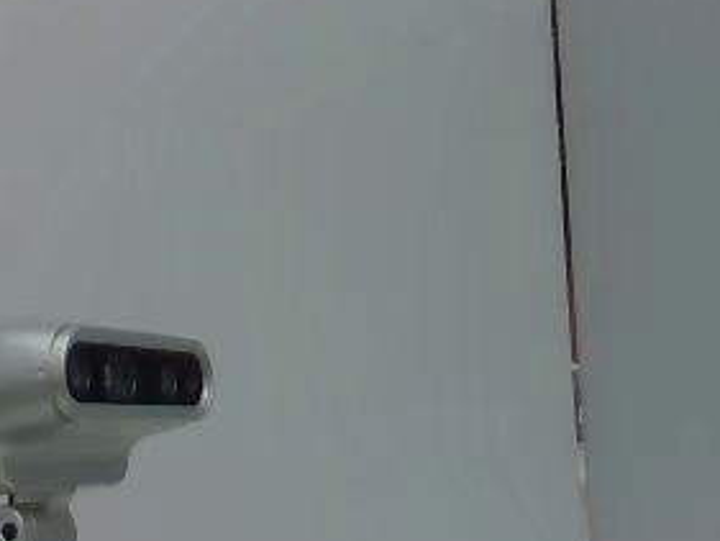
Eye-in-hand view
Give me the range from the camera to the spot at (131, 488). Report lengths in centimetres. Roughly 82.8 cm
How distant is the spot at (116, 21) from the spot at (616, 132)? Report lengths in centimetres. Roughly 28.1 cm
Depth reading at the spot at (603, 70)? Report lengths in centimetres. Roughly 87.3 cm
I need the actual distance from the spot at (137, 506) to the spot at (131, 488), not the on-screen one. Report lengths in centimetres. Roughly 1.0 cm
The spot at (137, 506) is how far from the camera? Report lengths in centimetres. Roughly 82.9 cm
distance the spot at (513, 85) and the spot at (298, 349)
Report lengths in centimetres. Roughly 20.4 cm
